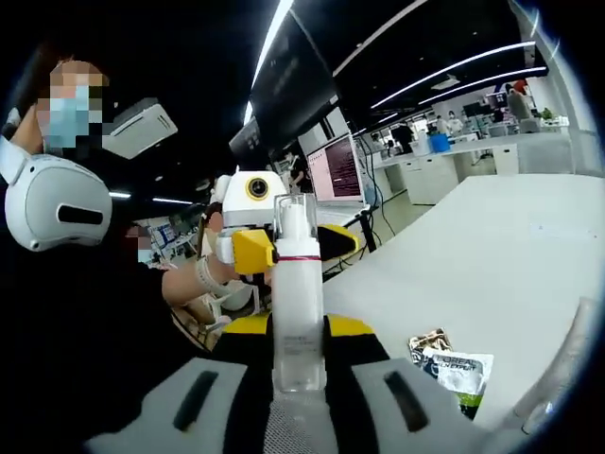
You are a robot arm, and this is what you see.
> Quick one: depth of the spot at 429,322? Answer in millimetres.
The camera is 257 millimetres from the spot at 429,322.
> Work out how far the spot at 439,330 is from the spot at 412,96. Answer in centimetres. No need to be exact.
Roughly 610 centimetres.
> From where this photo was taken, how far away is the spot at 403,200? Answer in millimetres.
It's roughly 3248 millimetres from the lens.
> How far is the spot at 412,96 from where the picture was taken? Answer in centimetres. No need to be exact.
Close to 402 centimetres.
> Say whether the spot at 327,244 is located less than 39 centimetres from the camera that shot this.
yes
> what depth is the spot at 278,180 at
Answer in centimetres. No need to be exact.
It's about 23 centimetres away.
